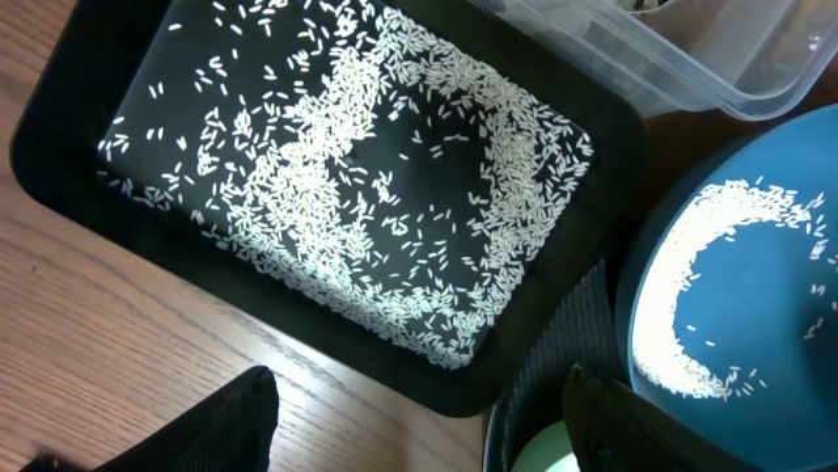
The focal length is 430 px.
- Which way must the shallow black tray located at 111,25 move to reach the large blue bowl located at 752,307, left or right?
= right
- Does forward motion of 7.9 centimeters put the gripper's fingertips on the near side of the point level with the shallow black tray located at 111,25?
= Yes
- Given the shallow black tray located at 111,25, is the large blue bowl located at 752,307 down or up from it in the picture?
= down
